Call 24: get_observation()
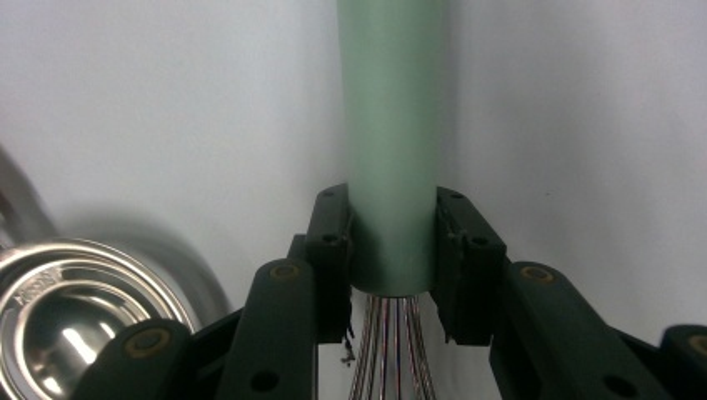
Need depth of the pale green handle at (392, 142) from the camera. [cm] 7.9 centimetres.
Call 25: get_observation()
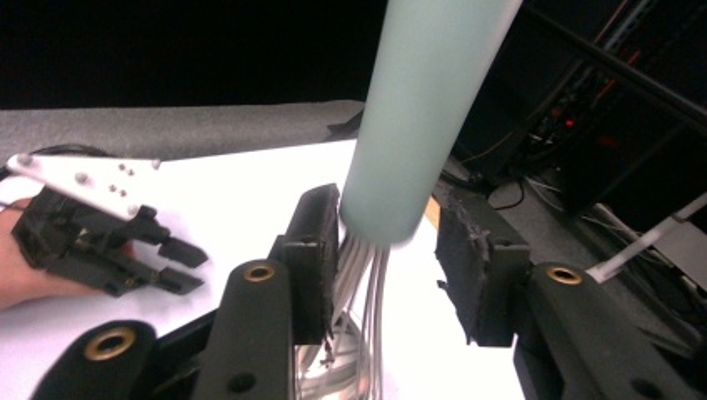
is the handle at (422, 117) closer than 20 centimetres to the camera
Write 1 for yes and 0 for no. 1
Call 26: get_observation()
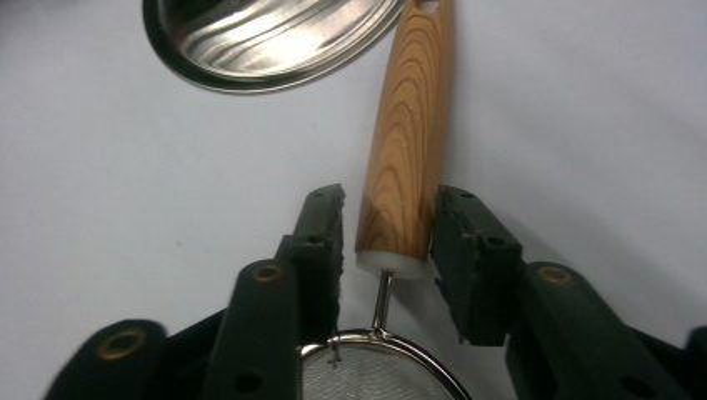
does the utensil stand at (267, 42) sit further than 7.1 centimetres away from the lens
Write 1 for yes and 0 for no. 1
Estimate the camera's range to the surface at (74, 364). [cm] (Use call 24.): 10.9 centimetres.
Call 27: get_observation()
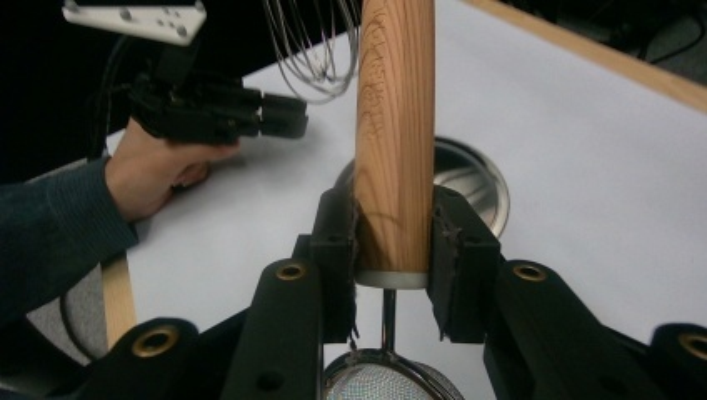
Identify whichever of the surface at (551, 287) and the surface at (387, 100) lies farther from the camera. The surface at (387, 100).
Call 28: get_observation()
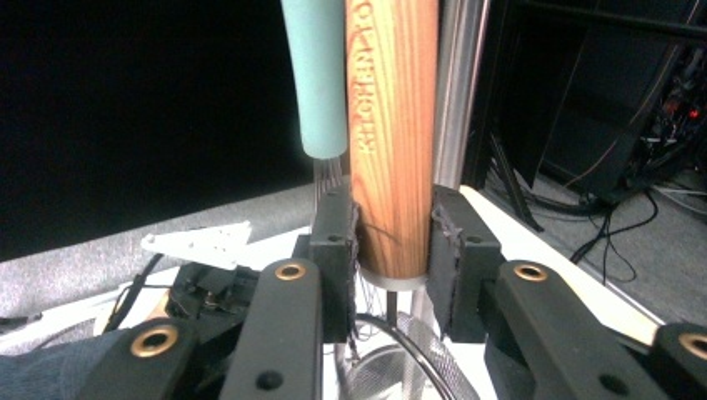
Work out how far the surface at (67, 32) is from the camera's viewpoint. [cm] 95.1 centimetres.
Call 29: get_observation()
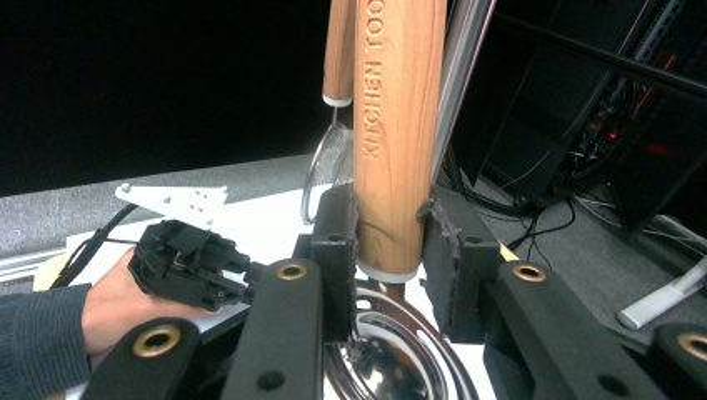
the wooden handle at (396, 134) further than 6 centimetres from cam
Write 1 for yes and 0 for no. 1
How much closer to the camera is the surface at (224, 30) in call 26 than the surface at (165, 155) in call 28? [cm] 107.4 centimetres.
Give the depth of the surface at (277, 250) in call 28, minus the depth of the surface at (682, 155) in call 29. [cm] -80.9 centimetres.
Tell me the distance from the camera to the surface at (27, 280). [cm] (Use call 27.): 28.8 centimetres.
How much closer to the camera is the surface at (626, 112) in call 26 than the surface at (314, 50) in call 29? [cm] 123.2 centimetres.
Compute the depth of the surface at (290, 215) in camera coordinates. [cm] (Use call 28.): 144.1 centimetres.
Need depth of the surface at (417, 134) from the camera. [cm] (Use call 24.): 7.9 centimetres.
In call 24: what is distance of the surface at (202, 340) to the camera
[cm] 6.4 centimetres.
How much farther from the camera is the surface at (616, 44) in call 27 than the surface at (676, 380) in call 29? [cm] 128.8 centimetres.
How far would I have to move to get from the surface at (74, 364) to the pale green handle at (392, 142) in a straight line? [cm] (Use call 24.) 11.6 centimetres.
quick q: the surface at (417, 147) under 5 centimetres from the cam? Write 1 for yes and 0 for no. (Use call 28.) 0
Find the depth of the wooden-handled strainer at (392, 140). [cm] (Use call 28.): 8.6 centimetres.
